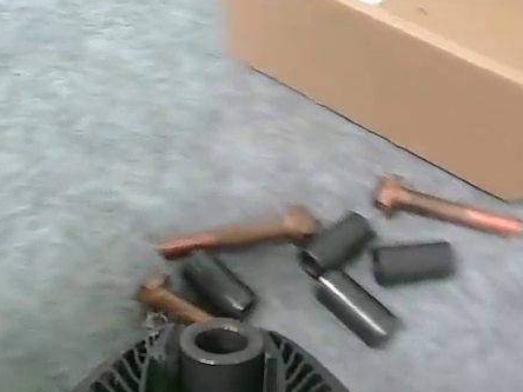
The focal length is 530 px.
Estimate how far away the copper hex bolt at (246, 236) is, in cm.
25.3
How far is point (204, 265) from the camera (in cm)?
23.7
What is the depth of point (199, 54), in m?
0.325
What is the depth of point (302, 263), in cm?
25.0
